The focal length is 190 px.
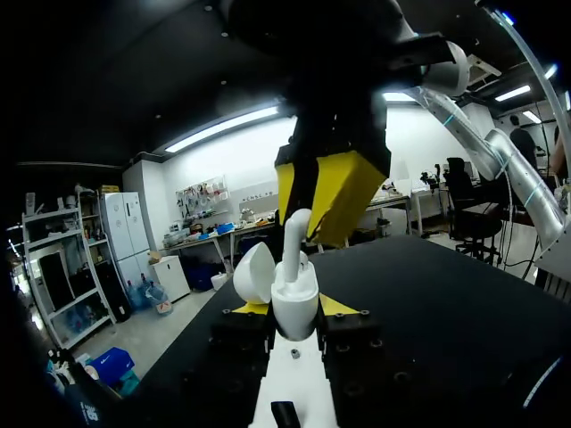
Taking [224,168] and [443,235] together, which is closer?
[443,235]

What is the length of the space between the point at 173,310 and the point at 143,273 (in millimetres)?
1083

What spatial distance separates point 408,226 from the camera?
2.286 m

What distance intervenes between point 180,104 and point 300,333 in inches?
152.90

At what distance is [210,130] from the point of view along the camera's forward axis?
257.2 cm

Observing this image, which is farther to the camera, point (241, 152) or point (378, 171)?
point (241, 152)

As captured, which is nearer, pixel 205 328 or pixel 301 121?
pixel 301 121

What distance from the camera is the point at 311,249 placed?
3181mm

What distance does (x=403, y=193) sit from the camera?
2.357 m

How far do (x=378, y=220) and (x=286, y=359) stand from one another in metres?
3.021

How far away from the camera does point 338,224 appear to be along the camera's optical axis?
0.239ft

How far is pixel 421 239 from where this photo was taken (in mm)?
551

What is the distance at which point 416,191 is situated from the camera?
248.8 centimetres

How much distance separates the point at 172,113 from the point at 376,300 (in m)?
4.007

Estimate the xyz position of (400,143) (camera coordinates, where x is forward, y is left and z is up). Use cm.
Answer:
(279.0, -181.2, 145.9)

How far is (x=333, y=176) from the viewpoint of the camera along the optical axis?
0.067 m

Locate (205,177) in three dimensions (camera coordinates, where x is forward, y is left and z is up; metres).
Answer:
(3.158, 1.748, 0.878)
